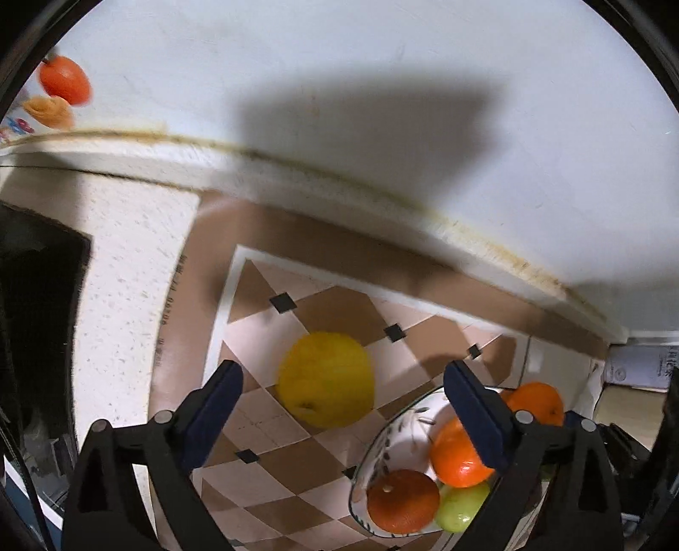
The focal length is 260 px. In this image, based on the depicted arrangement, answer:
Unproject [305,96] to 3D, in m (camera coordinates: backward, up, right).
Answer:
(-0.088, 0.074, -0.014)

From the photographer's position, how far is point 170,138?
126mm

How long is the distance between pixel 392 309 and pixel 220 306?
0.408 ft

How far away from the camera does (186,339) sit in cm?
15.6

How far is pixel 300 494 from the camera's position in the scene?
0.156 meters

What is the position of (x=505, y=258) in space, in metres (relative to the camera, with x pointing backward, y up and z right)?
(-0.173, 0.015, 0.128)

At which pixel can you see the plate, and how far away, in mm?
[404,424], 168 mm

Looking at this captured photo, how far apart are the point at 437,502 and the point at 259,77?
267mm

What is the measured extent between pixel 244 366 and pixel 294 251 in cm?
8.8

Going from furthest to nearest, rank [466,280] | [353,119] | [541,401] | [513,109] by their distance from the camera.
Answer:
[466,280] → [541,401] → [353,119] → [513,109]

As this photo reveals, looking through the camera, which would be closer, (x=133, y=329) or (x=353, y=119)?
(x=353, y=119)

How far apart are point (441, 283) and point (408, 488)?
16.1 centimetres

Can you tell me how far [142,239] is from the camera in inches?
6.14

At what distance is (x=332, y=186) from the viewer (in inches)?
5.83

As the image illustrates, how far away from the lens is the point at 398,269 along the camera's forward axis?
19.7 centimetres

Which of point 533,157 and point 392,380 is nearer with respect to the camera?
point 533,157

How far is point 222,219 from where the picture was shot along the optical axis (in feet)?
0.563

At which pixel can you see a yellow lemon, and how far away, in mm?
[326,391], 135 mm

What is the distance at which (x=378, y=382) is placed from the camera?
0.599ft
